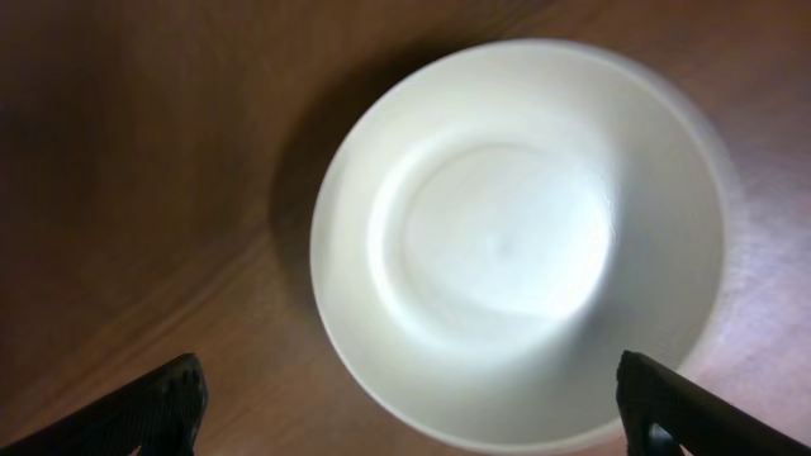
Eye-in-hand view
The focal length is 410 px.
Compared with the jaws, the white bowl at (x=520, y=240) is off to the right.
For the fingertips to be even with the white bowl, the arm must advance 15.2 centimeters.
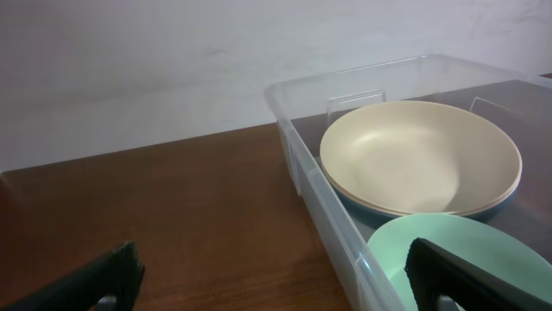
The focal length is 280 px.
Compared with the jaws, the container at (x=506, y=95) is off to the right.
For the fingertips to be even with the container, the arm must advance 25.1 centimeters.
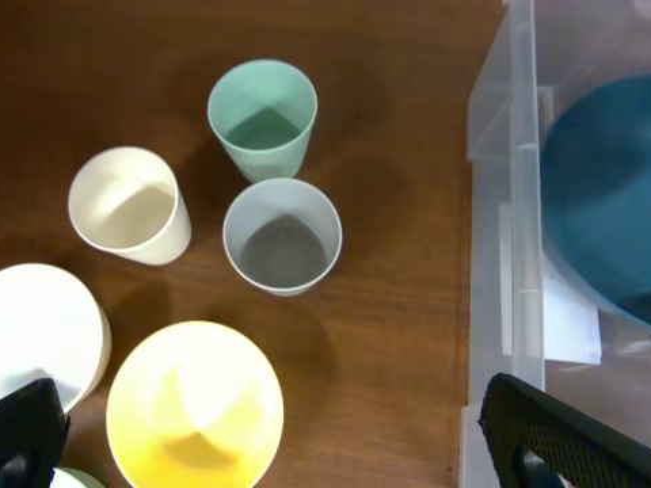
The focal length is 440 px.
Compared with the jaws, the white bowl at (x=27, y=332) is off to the left.
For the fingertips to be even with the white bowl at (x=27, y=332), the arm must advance 22.3 centimeters.
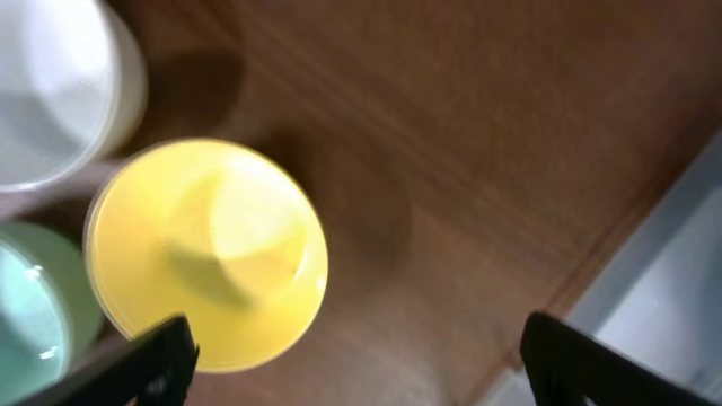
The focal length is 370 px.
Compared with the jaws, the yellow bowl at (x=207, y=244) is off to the left.
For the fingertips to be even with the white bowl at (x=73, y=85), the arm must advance 14.8 centimeters.
